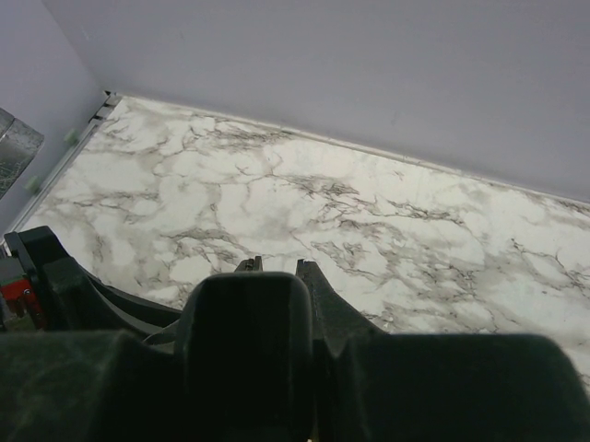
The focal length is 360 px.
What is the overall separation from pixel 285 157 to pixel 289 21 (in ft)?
0.608

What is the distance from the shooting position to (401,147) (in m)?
0.533

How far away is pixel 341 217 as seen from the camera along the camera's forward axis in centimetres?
48.9

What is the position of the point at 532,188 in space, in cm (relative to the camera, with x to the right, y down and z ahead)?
(32.6, -4.9, 49.8)

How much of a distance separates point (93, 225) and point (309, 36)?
384mm

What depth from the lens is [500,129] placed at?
44.4cm

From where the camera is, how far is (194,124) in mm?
584

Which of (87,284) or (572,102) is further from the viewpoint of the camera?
(572,102)

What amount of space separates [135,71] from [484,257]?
59.3cm

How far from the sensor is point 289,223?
1.607 feet

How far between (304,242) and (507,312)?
0.839 feet

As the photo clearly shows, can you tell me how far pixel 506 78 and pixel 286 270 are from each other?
1.084 ft

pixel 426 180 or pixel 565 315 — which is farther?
pixel 426 180

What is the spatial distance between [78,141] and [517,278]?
26.73 inches

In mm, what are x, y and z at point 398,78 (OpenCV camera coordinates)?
(121, -175, 433)

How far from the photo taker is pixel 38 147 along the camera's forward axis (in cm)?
10.4

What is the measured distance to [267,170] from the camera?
0.532 m

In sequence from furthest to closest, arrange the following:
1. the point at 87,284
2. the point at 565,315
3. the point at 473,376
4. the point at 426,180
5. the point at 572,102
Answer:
1. the point at 426,180
2. the point at 565,315
3. the point at 572,102
4. the point at 87,284
5. the point at 473,376

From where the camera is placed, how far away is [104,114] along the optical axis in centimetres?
62.6

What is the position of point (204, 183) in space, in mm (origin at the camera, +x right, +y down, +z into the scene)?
(-137, -58, 528)

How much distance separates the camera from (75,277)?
119mm

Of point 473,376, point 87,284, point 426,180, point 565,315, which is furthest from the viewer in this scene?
point 426,180

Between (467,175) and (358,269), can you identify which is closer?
(358,269)
